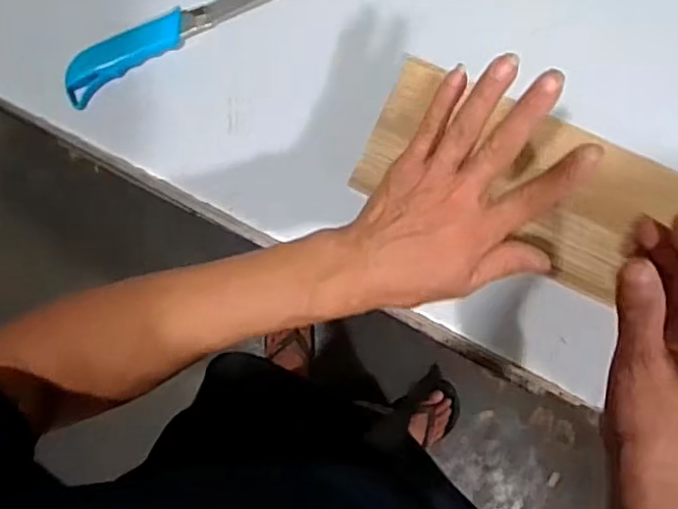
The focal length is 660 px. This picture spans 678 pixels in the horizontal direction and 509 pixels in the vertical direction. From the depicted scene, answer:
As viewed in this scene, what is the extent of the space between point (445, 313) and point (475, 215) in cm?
19.2

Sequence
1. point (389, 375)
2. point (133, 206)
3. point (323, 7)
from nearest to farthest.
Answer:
point (323, 7) < point (389, 375) < point (133, 206)

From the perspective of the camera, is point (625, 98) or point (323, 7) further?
point (625, 98)

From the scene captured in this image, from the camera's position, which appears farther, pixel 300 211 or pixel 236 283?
pixel 300 211

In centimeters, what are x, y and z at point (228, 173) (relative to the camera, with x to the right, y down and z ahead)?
(-10.3, -7.6, 61.4)

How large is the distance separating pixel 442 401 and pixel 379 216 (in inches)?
42.61

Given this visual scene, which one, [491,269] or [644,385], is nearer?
[644,385]

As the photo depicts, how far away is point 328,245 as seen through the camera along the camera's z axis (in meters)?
0.43

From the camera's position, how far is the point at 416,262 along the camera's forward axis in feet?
1.38

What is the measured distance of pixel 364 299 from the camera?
1.405ft

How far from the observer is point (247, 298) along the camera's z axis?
42.4 centimetres

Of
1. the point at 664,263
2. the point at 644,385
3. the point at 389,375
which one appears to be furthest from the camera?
the point at 389,375

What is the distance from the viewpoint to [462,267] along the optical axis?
424 mm

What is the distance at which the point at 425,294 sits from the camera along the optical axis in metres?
0.43

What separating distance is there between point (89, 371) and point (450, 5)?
0.56 metres

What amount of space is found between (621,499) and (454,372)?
1.08 metres

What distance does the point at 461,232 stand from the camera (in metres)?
0.41

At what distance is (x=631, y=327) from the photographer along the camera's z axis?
0.37 m

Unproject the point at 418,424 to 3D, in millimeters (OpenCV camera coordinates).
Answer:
(168, 361, 1403)

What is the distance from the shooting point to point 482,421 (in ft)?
4.79

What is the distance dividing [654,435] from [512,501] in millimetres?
1196

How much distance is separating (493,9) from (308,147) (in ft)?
0.94

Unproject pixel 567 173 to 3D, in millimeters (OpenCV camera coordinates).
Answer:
(136, -48, 392)
